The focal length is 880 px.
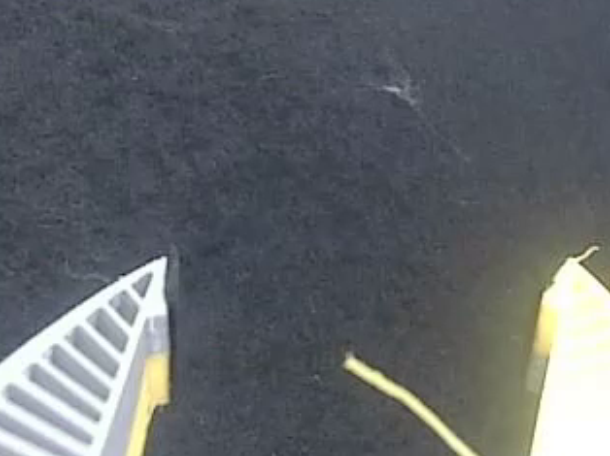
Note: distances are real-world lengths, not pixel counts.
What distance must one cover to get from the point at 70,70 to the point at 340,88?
89mm

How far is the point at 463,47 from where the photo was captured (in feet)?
1.064

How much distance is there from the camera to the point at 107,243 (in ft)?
0.708

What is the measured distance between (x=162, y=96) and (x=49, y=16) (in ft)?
0.123

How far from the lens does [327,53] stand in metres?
0.286

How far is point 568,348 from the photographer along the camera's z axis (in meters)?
0.113

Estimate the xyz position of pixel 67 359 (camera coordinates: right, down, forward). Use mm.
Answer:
(-29, 16, 107)

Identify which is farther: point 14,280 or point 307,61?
point 307,61

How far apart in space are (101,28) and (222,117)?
0.139 feet

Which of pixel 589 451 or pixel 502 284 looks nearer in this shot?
pixel 589 451

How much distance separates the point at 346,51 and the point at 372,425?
0.125 meters

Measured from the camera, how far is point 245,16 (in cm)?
27.5

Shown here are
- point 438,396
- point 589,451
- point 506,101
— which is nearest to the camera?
point 589,451

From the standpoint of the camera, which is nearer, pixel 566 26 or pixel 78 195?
pixel 78 195

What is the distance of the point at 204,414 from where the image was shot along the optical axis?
8.24 inches

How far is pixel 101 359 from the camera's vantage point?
0.110 metres

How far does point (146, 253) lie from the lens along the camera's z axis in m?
0.220

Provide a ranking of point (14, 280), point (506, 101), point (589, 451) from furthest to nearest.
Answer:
point (506, 101) > point (14, 280) > point (589, 451)

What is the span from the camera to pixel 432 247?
0.270 m

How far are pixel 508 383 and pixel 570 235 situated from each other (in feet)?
0.227

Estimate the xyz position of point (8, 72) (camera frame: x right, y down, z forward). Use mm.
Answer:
(-76, -40, 223)

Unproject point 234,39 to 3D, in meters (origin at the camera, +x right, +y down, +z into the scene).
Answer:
(-0.022, -0.058, 0.267)

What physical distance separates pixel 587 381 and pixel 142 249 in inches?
5.34
